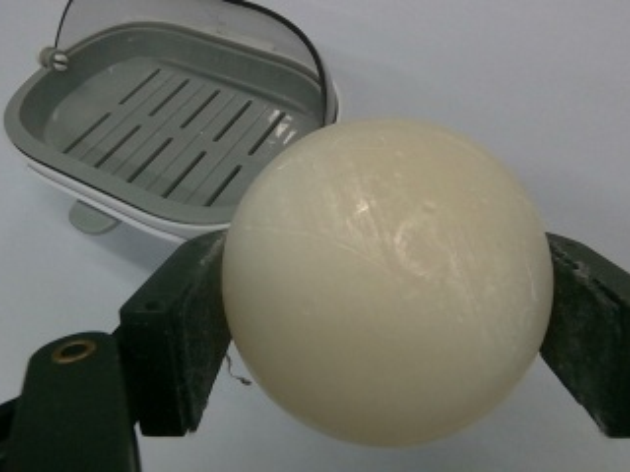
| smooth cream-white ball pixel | (386,282) |
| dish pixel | (172,126) |
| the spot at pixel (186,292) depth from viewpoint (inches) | 2.9 |
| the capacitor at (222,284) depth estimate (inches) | not visible |
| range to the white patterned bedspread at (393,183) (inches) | no white patterned bedspread in this image |
